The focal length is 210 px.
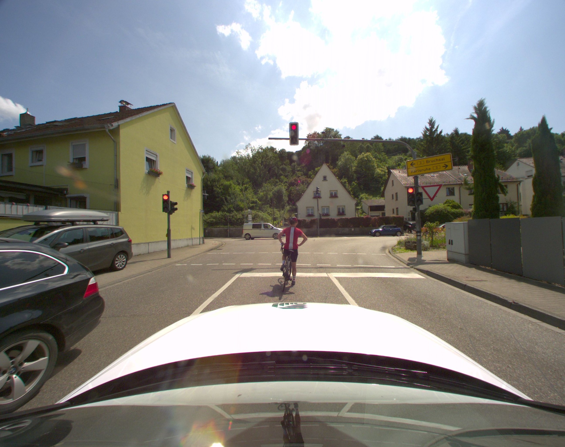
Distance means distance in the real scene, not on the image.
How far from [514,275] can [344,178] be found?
70847mm

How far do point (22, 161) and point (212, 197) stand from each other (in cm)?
3063

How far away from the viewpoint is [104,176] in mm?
10313

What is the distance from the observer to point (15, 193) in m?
9.13

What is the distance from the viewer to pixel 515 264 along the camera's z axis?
5.36 metres

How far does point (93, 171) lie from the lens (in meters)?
10.4

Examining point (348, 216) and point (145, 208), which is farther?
point (348, 216)

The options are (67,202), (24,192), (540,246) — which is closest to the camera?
(540,246)

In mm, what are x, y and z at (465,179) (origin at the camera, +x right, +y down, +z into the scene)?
(7127, -1666, 8428)

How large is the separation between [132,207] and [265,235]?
557 inches

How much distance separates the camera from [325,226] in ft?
98.9

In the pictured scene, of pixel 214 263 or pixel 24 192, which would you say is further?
pixel 24 192

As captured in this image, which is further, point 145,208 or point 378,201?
point 378,201

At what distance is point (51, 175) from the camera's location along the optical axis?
431 inches

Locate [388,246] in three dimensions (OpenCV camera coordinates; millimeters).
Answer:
(6601, 1554, 13707)

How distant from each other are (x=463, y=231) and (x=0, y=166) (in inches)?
886

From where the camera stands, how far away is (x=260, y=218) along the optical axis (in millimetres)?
36499

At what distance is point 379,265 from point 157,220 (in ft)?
40.0

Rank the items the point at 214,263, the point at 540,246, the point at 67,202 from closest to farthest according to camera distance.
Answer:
1. the point at 540,246
2. the point at 214,263
3. the point at 67,202

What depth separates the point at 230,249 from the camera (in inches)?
536

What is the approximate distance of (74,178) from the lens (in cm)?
1066

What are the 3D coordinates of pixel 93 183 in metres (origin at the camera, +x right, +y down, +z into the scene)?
(-9.55, -1.90, 10.44)

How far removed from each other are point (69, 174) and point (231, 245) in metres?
9.92
